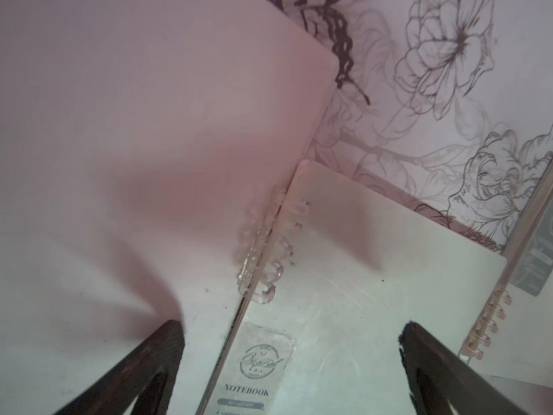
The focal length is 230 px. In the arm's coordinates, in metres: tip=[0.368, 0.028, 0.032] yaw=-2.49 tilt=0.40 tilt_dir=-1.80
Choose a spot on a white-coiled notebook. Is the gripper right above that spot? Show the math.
White-coiled notebook: at (349, 286)
Going straight down, the gripper lands at: (282, 305)
Offset right in the image ≈ 0.037 m
Offset up in the image ≈ 0.003 m
Image right, in the arm's axes = (cos(yaw), sin(yaw)) = (cos(-2.49), sin(-2.49)) = (-0.795, -0.606)
Image up, in the arm's axes = (-sin(yaw), cos(yaw)) = (0.606, -0.795)
Move = offset right · image right + offset up · image up = 0.037 · (-0.795, -0.606) + 0.003 · (0.606, -0.795) = (-0.028, -0.025) m
Target = tip + move = (0.368, 0.028) + (-0.028, -0.025) = (0.340, 0.003) m
Distance to move = √((-0.028)² + (-0.025)²) = 0.038 m
Lined up (within 0.02 m)? 0.038 ≥ 0.02, so no
